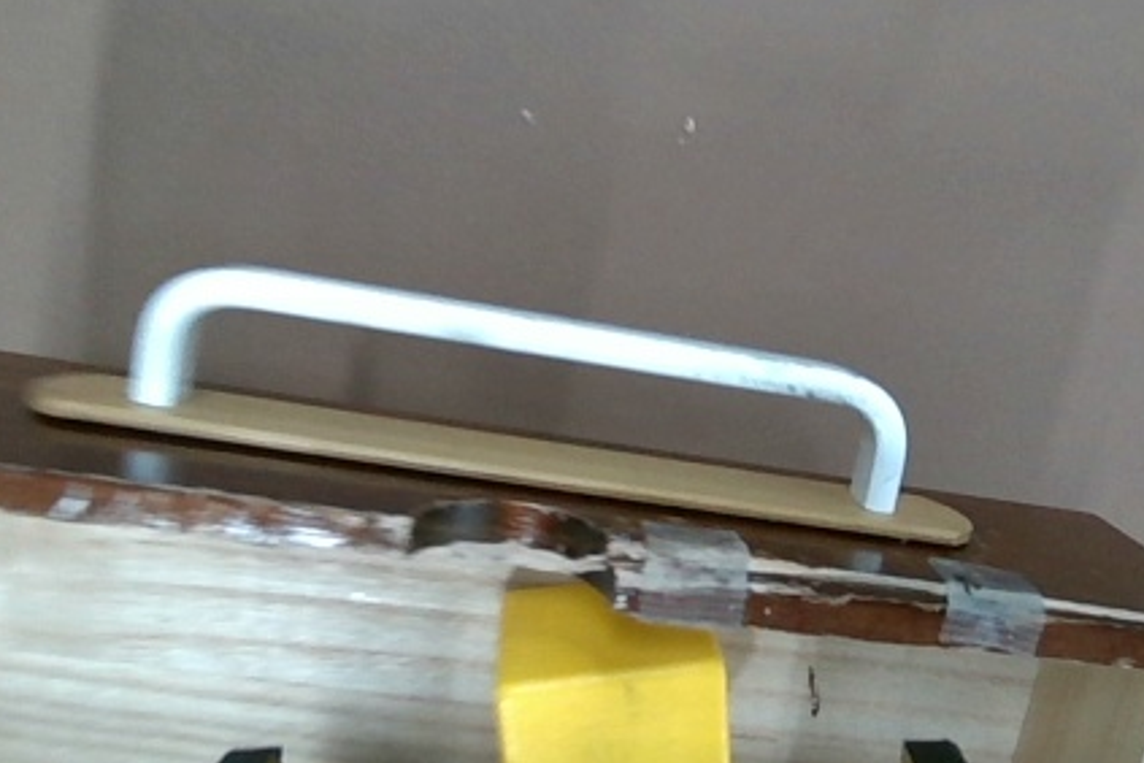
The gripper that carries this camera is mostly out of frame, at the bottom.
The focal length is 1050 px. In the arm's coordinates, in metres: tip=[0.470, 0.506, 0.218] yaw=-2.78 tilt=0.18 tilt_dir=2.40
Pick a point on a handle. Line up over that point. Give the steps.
Handle: at (160, 369)
Going straight down, the gripper lands at: (577, 381)
Error right in the picture ≈ -0.085 m
Error up in the picture ≈ 0.047 m
Picture right, in the arm's axes = (cos(yaw), sin(yaw)) = (cos(-2.78), sin(-2.78)) = (-0.935, -0.354)
Picture up, in the arm's axes = (-sin(yaw), cos(yaw)) = (0.354, -0.935)
Move = error right * picture right + error up * picture up = -0.085 * (-0.935, -0.354) + 0.047 * (0.354, -0.935) = (0.096, -0.014) m
New position = tip + move = (0.470, 0.506) + (0.096, -0.014) = (0.566, 0.492) m
Length of the move = sqrt(0.096^2 + (-0.014)^2) = 0.097 m
Lined up before the move (within 0.02 m)? 0.097 >= 0.02, so no
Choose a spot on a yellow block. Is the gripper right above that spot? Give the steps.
Yellow block: at (612, 702)
Going straight down, the gripper lands at: (577, 381)
Error right in the picture ≈ 0.005 m
Error up in the picture ≈ -0.023 m
Picture right, in the arm's axes = (cos(yaw), sin(yaw)) = (cos(-2.78), sin(-2.78)) = (-0.935, -0.354)
Picture up, in the arm's axes = (-sin(yaw), cos(yaw)) = (0.354, -0.935)
Move = error right * picture right + error up * picture up = 0.005 * (-0.935, -0.354) + (-0.023) * (0.354, -0.935) = (-0.013, 0.020) m
New position = tip + move = (0.470, 0.506) + (-0.013, 0.020) = (0.457, 0.526) m
Length of the move = sqrt((-0.013)^2 + 0.020^2) = 0.024 m
Lined up (within 0.02 m)? 0.024 >= 0.02, so no
